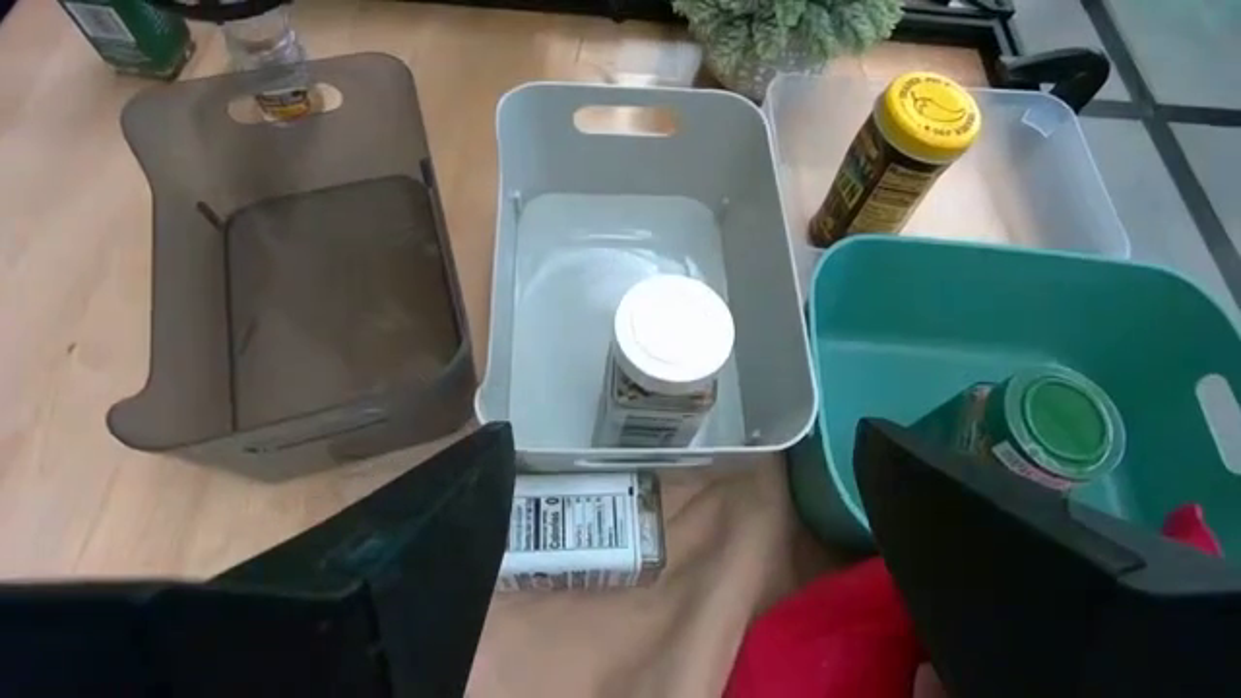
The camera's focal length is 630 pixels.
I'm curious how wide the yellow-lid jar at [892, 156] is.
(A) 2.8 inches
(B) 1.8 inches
B
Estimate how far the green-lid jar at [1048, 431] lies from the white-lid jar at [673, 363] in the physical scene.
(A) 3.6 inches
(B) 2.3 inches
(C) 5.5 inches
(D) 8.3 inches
C
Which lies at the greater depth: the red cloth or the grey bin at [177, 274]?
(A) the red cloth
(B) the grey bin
B
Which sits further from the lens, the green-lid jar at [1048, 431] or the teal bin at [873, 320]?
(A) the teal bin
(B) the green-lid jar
A
